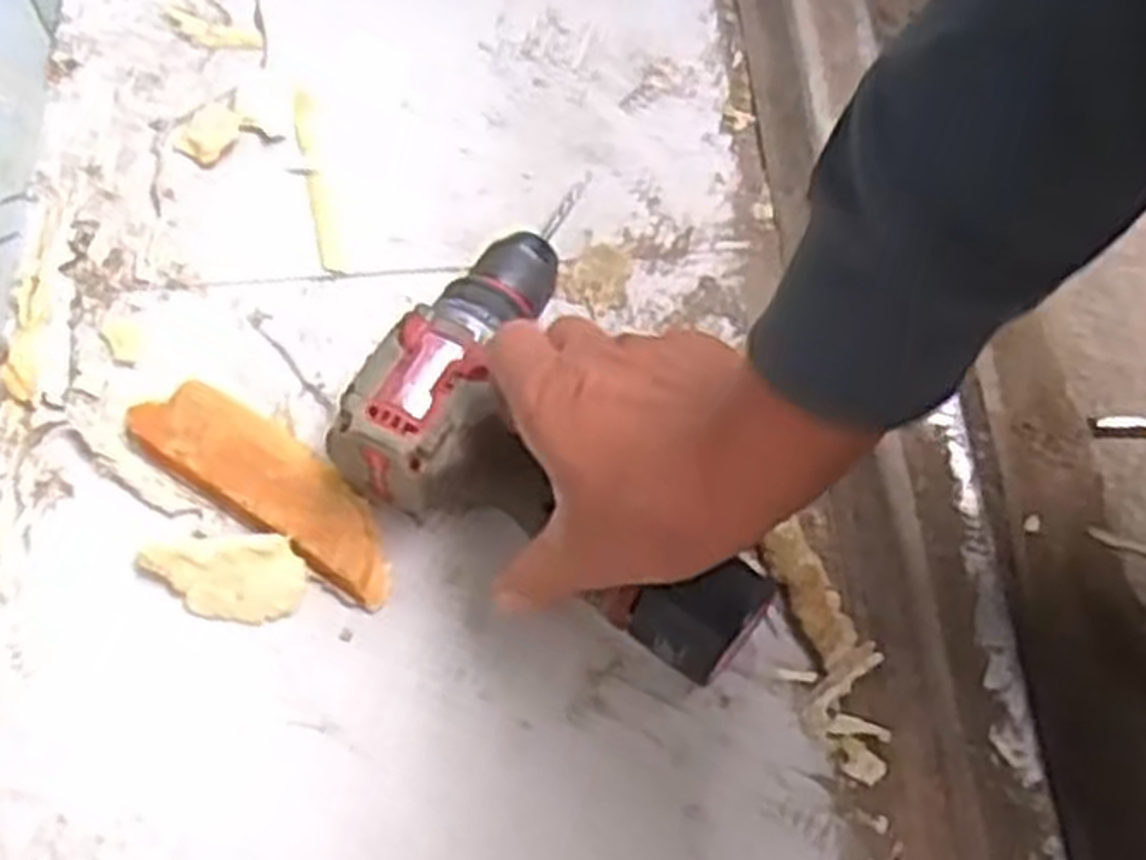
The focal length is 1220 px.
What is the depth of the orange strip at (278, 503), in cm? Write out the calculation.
Edge pixels: (133, 405), (391, 585)
Actual size: about 14.2 cm
Apparent size = sqrt((391 - 133)^2 + (585 - 405)^2) = 315 px
Distance from the camera = focal length * actual size / apparent size = 1220 * 14.2 / 315 = 55.0 cm
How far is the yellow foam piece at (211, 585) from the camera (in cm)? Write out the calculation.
Edge pixels: (140, 570), (304, 561)
Actual size: about 7.1 cm
Apparent size = sqrt((304 - 140)^2 + (570 - 561)^2) = 164 px
Distance from the camera = focal length * actual size / apparent size = 1220 * 7.1 / 164 = 52.8 cm
